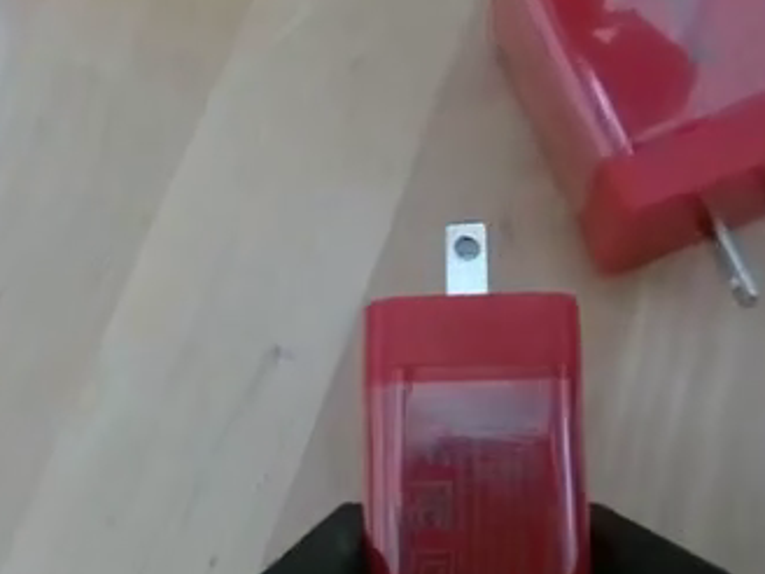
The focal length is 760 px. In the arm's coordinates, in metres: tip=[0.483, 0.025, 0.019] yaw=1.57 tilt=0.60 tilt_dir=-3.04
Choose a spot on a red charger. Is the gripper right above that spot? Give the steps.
Red charger: pixel (476, 519)
Going straight down, the gripper lands at: (465, 529)
Offset right in the image ≈ 0.001 m
Offset up in the image ≈ 0.000 m
Image right, in the arm's axes = (cos(yaw), sin(yaw)) = (cos(1.57), sin(1.57)) = (0.001, 1.000)
Image up, in the arm's axes = (-sin(yaw), cos(yaw)) = (-1.000, 0.001)
Move = offset right × image right + offset up × image up = 0.001 × (0.001, 1.000) + 0.000 × (-1.000, 0.001) = (0.000, 0.001) m
Goal = tip + move = (0.483, 0.025) + (0.000, 0.001) = (0.483, 0.026) m
Distance to move = √(0.000² + 0.001²) = 0.001 m
Lined up (within 0.02 m)? 0.001 < 0.02, so yes
